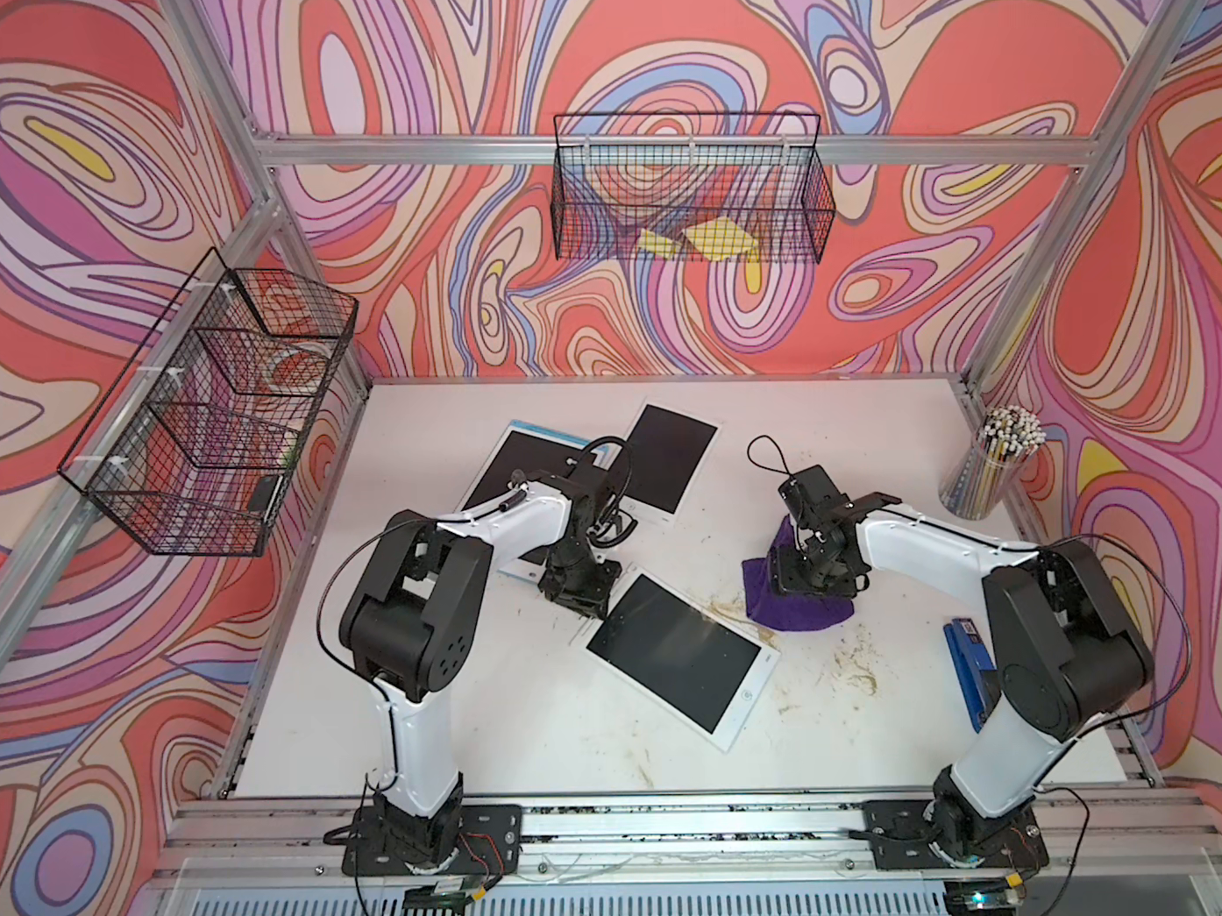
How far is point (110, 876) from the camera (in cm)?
67.2
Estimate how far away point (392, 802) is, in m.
0.638
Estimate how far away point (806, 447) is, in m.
1.127
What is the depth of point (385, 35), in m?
0.821
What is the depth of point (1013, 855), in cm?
73.3
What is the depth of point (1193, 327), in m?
0.772
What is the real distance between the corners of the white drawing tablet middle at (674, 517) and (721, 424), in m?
0.209
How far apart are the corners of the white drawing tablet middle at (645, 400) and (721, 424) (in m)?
0.145
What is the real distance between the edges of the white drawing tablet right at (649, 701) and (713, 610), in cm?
15.4
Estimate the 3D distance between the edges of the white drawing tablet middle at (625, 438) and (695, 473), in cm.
13.9
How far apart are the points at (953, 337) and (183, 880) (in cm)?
139.4
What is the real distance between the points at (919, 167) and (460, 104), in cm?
67.7
